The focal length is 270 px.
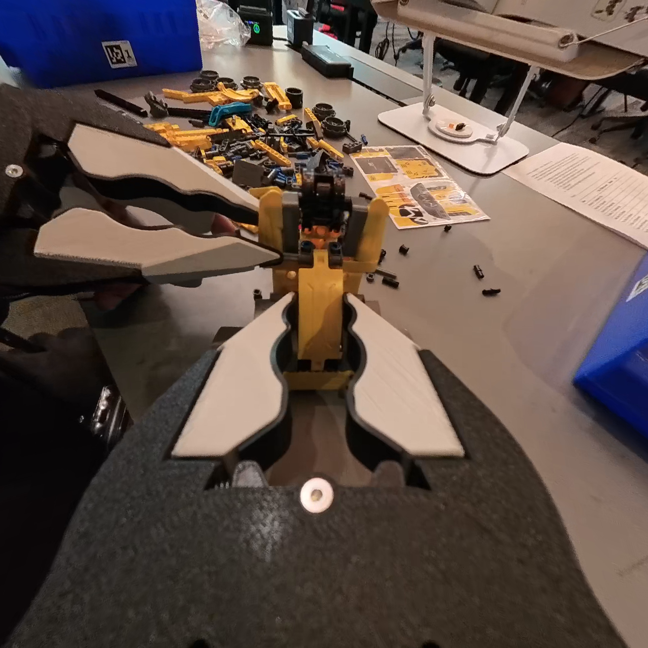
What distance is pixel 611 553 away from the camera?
0.158 meters

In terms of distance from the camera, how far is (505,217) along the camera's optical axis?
0.342 m

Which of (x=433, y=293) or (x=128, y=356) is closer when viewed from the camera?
(x=128, y=356)

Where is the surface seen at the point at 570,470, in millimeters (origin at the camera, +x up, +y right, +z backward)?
(-98, 164, -181)

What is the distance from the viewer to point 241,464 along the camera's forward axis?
0.202 ft

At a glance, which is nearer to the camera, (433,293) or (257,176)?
(433,293)

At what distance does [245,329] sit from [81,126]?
0.125m

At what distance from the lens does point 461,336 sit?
23.5 centimetres

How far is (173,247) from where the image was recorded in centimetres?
12.5

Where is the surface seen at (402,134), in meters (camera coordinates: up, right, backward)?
(0.313, 0.130, -0.450)

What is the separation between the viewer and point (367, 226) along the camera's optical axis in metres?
0.144

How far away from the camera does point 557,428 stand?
0.197 m

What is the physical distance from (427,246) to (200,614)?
316 mm

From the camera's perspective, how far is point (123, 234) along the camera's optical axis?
12.1cm

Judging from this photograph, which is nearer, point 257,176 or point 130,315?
point 130,315

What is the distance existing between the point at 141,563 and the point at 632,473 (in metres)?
0.284

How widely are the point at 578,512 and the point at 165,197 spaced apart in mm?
303
